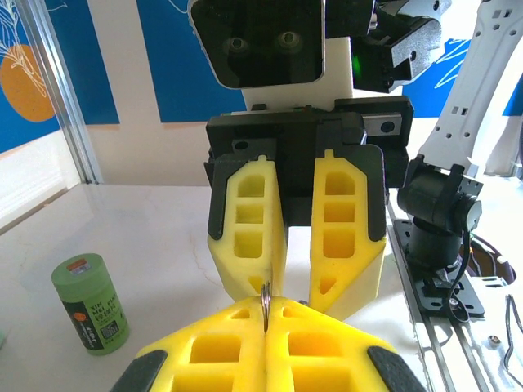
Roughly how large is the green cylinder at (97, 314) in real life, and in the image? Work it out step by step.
Physical size: about 11.4 cm
Edges: (71, 258), (114, 349)
Size in pixels = sqrt((114 - 71)^2 + (349 - 258)^2) = 101 px
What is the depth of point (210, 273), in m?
0.468
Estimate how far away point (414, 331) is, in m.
0.358
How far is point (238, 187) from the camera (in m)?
0.128
